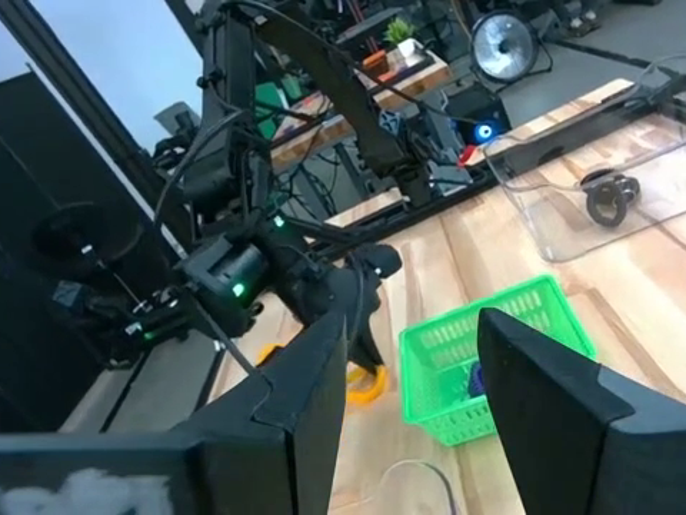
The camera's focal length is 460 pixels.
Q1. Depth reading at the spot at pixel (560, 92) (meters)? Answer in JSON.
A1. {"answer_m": 2.982}

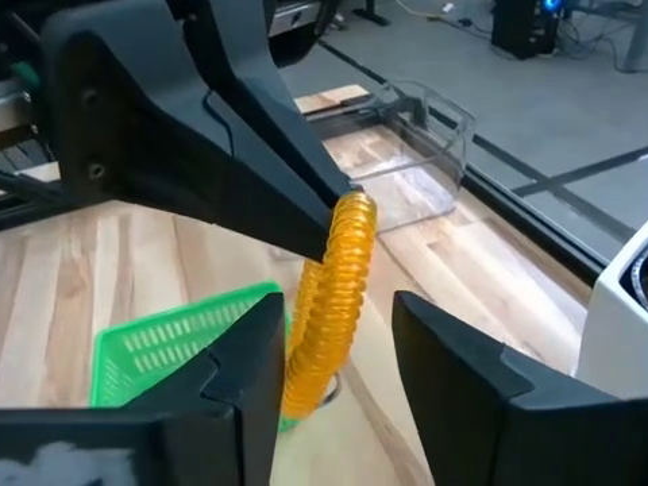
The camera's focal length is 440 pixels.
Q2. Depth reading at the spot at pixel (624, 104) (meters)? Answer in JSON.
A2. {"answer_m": 2.426}

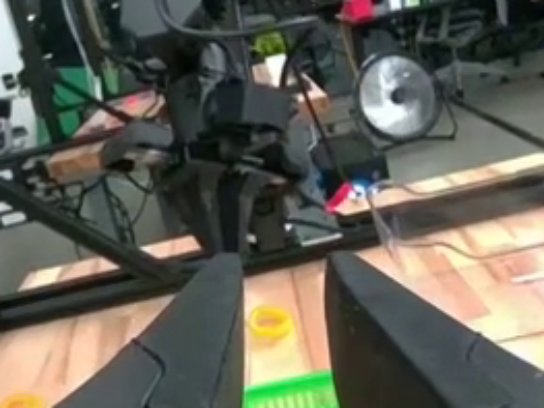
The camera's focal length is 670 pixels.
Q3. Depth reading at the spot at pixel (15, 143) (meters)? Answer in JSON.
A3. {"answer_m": 2.047}

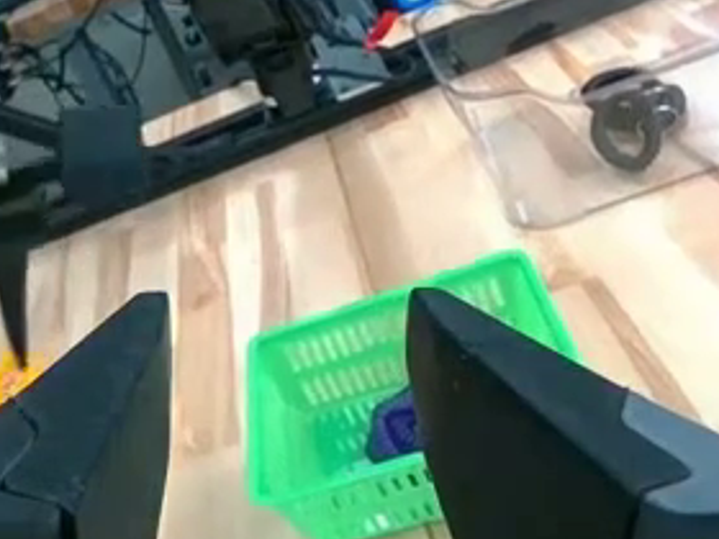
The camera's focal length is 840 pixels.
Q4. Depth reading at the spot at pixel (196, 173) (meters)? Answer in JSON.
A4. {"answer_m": 0.738}

